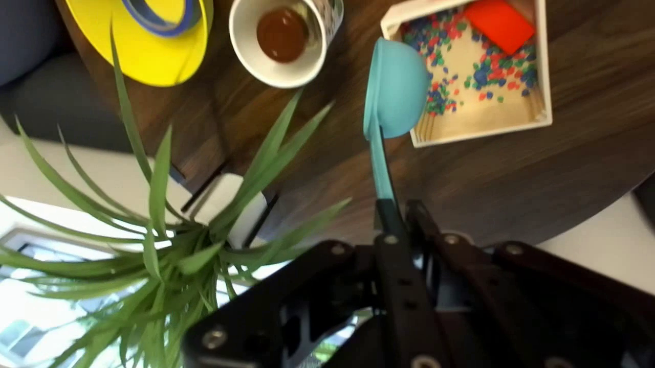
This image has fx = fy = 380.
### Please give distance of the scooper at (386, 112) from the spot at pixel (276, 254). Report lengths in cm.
24.1

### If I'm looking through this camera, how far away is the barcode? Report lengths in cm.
Not in view.

